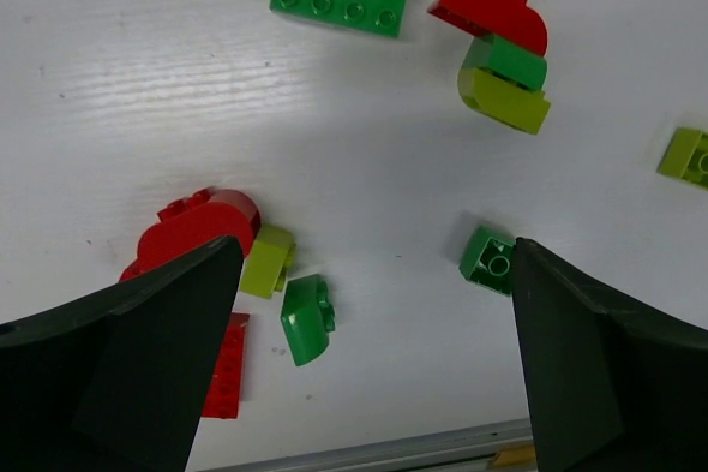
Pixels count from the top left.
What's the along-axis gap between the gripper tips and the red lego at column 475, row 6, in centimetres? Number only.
14.4
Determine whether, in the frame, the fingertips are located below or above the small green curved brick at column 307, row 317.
above
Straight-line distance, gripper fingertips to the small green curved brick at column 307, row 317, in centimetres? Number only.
12.8
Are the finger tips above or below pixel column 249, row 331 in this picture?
above
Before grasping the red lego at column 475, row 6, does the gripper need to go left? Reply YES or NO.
NO
